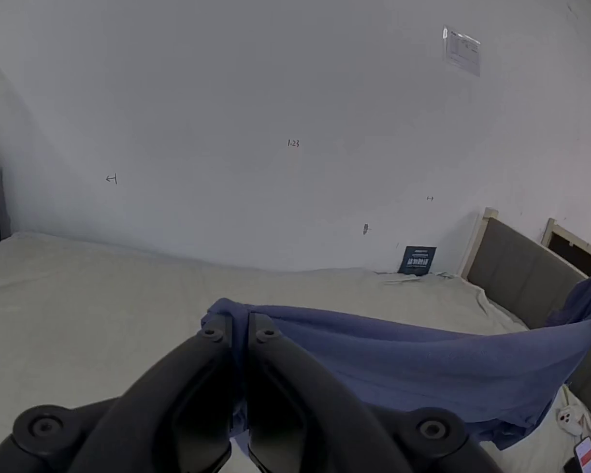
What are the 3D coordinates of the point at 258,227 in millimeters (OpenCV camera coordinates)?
(-132, -33, 988)

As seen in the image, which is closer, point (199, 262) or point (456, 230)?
point (199, 262)

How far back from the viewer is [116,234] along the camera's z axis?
0.91 meters

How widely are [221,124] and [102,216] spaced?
0.58m

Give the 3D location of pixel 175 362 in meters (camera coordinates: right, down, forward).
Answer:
(-0.035, 0.041, 0.075)

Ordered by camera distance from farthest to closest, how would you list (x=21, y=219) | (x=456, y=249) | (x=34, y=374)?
(x=456, y=249) > (x=21, y=219) > (x=34, y=374)

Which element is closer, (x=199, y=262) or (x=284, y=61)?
(x=284, y=61)

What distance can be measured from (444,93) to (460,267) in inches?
31.64

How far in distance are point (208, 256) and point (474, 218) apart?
1.21m

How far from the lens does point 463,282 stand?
3.592ft

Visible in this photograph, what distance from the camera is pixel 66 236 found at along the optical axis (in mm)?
870

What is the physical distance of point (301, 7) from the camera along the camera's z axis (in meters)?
0.69

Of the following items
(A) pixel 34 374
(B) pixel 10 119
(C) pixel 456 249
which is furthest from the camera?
(C) pixel 456 249

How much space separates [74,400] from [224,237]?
2.394 feet

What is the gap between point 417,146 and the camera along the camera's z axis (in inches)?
38.04

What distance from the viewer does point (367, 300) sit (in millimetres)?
924

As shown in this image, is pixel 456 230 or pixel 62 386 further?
pixel 456 230

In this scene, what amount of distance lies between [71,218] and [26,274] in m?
0.36

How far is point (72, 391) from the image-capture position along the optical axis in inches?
14.50

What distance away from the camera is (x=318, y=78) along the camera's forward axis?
0.80 metres

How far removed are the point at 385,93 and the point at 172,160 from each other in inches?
31.11

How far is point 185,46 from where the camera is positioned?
2.225ft

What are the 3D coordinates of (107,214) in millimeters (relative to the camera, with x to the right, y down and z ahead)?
(-710, -65, 868)
